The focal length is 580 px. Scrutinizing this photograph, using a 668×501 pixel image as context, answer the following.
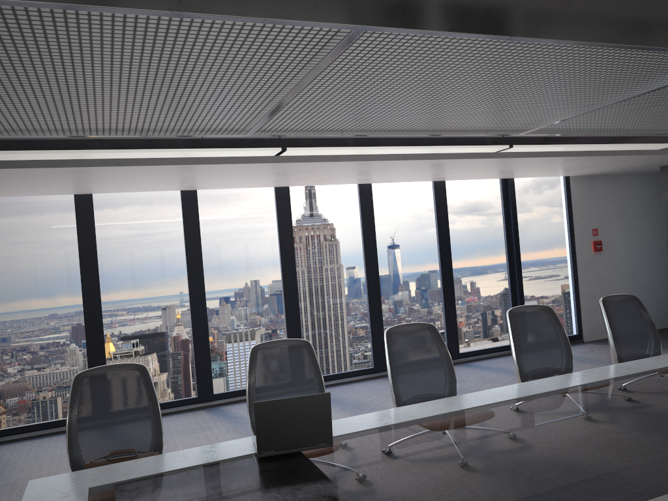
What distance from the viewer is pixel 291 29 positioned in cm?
159

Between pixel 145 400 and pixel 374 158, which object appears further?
pixel 374 158

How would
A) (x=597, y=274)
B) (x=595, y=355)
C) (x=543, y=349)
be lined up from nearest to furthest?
(x=543, y=349) → (x=595, y=355) → (x=597, y=274)

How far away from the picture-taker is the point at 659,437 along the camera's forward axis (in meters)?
2.59

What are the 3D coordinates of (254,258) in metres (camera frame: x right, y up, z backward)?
(-0.98, -0.09, -7.12)

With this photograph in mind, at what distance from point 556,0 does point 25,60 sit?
5.25 feet

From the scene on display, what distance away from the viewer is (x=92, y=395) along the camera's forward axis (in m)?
3.12

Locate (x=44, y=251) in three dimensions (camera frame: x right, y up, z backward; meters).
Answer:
(-3.14, -0.01, -6.27)

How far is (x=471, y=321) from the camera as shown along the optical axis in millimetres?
8242

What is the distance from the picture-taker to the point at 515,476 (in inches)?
90.5

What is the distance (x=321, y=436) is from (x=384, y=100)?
1.59m

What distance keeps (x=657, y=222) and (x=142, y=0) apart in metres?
10.0

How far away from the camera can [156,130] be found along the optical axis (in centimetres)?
263

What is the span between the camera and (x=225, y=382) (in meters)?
6.94

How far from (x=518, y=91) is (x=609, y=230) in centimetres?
755

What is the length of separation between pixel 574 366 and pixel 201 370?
4643 mm

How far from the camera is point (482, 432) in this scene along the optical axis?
2.85 metres

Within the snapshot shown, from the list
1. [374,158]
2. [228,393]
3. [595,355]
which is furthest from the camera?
[595,355]

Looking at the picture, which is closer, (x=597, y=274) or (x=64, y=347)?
(x=64, y=347)

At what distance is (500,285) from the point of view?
8.45m

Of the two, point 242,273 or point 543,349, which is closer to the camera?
point 543,349

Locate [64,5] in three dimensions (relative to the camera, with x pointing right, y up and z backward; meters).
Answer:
(-0.60, 0.55, -1.29)

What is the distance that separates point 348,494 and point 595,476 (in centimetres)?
96
